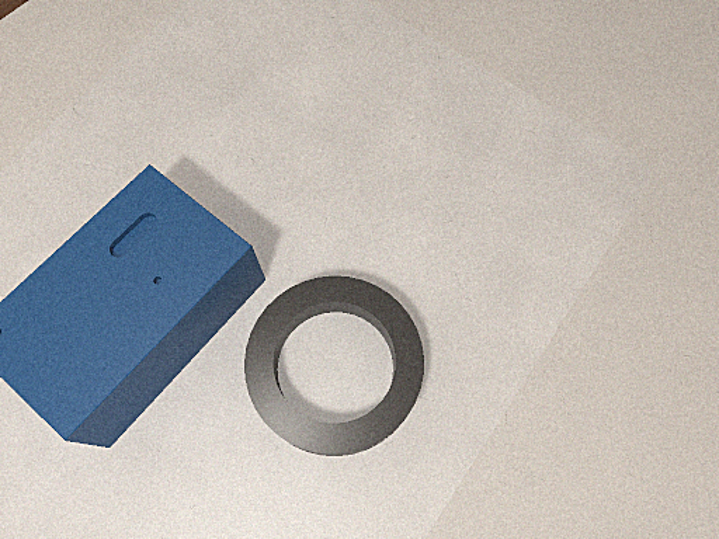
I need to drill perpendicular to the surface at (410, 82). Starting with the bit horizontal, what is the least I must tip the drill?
90 degrees
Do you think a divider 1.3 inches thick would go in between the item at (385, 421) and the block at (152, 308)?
no
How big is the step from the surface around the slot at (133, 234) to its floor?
0.2 inches
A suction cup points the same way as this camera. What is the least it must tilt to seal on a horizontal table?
20 degrees
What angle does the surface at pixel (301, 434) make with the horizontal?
0 degrees
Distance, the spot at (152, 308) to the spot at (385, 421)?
6.0 inches
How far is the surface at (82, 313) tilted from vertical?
90 degrees
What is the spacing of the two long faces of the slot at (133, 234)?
0.5 inches
